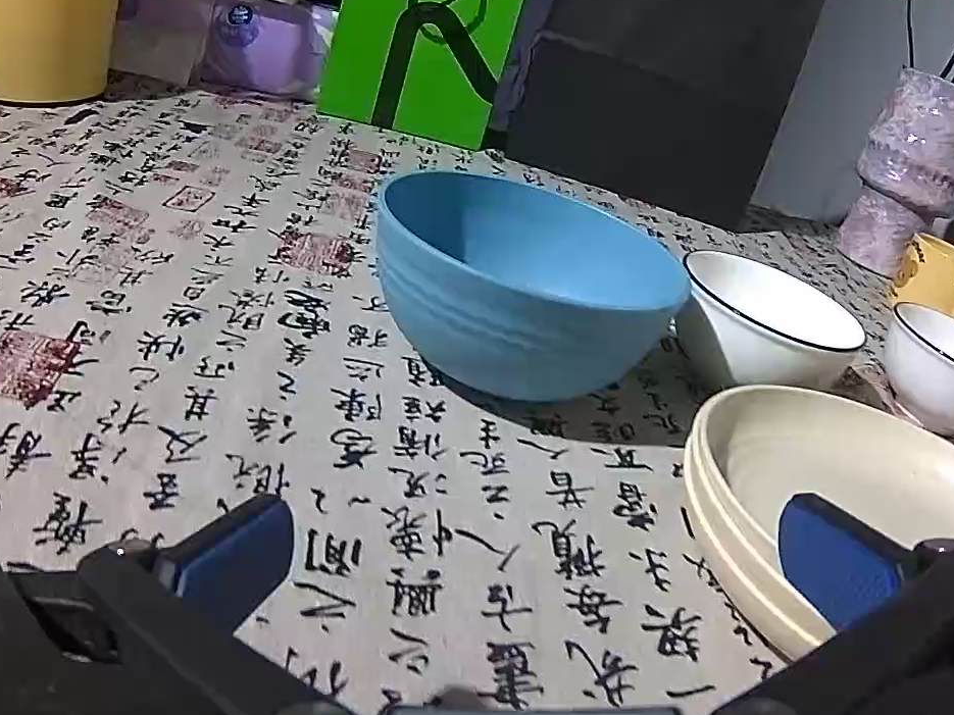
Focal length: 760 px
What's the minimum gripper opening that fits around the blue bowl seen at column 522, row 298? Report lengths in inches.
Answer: Looks like 5.1in.
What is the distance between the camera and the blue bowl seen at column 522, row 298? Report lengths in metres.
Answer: The camera is 0.291m from the blue bowl seen at column 522, row 298.
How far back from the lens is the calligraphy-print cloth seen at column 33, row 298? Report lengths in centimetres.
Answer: Maybe 30.2cm.
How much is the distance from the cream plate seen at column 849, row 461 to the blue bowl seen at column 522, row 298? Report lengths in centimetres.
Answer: It comes to 20.2cm.
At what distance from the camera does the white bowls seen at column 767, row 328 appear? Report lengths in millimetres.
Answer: It's about 380mm away.
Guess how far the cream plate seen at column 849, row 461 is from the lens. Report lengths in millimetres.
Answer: The camera is 369mm from the cream plate seen at column 849, row 461.
